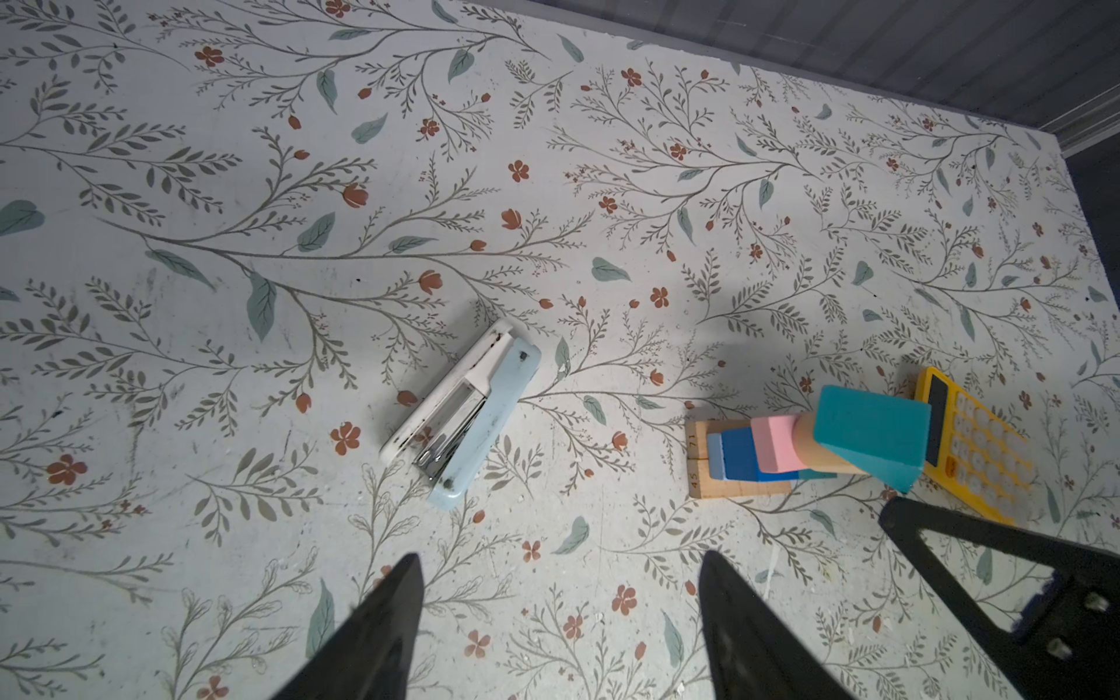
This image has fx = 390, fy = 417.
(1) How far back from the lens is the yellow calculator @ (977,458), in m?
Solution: 0.336 m, roughly.
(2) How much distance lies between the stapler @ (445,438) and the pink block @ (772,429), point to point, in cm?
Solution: About 18.4 cm, straight-line.
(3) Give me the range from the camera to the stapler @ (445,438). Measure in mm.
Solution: I'd say 222 mm.
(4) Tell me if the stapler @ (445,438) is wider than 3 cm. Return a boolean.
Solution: True
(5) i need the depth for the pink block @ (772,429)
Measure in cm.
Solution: Looks like 22.2 cm.
